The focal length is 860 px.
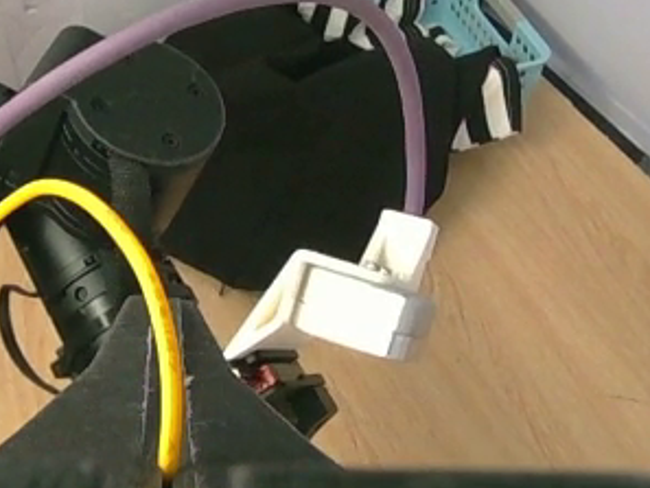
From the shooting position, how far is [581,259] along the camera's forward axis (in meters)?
0.774

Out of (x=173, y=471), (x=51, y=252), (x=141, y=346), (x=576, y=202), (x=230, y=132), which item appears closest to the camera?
(x=173, y=471)

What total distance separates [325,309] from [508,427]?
39.8cm

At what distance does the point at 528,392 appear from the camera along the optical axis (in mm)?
689

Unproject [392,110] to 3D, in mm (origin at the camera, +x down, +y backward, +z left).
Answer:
(-117, -766, -57)

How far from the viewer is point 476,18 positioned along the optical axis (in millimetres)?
934

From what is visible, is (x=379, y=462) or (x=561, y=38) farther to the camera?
(x=561, y=38)

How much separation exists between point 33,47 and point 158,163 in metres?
0.632

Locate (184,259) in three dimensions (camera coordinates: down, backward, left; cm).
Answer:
(1.3, -75.2, 12.4)

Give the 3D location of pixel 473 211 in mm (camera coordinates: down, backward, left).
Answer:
(-30, -810, -132)

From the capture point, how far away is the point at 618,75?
88.7 cm

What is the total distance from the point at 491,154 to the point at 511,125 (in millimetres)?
43

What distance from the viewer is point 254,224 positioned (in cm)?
74.7

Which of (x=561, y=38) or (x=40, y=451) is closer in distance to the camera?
(x=40, y=451)

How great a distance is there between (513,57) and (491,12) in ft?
0.358

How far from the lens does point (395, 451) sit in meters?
0.653

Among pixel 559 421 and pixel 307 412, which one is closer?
pixel 307 412

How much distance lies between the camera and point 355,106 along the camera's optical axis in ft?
2.470

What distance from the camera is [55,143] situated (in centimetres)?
31.4

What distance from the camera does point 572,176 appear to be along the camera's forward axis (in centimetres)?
83.9

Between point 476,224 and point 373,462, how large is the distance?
25.6cm

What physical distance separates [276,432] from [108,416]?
0.018 m

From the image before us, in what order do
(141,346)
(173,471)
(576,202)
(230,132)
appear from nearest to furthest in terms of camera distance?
(173,471)
(141,346)
(230,132)
(576,202)
